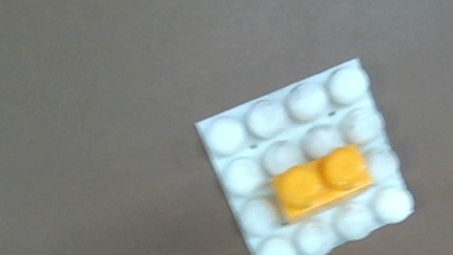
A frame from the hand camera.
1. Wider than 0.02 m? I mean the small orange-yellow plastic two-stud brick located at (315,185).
Yes.
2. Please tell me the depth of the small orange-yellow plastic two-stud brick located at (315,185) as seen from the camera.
35.8 cm.
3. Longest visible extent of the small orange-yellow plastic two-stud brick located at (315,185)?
6.2 cm.
